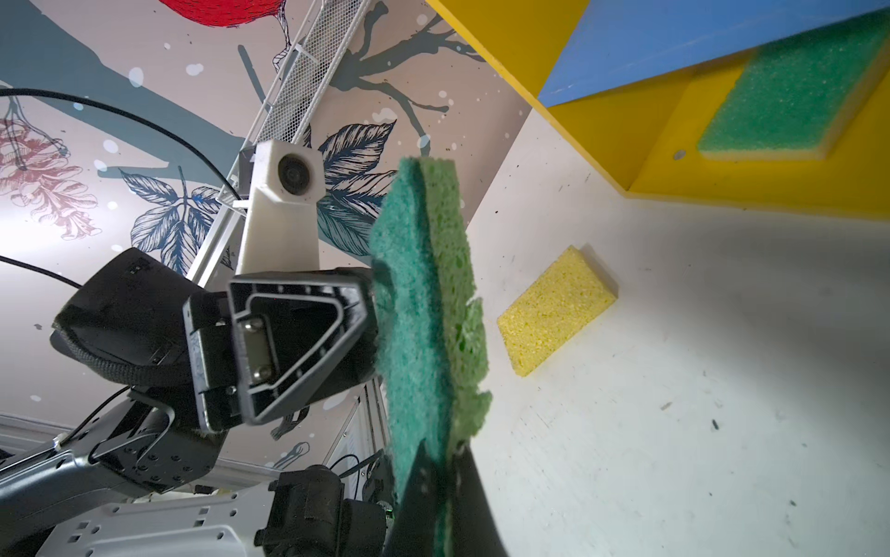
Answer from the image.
To get to the small yellow sponge seen at x=567, y=296, must the green sponge seen at x=406, y=271 move right or left in the picture?
A. left
B. right
B. right
i need to know: does the small yellow sponge seen at x=567, y=296 go farther from the camera or closer to the camera when it's moved to the green sponge seen at x=406, y=271?
A. closer
B. farther
A. closer
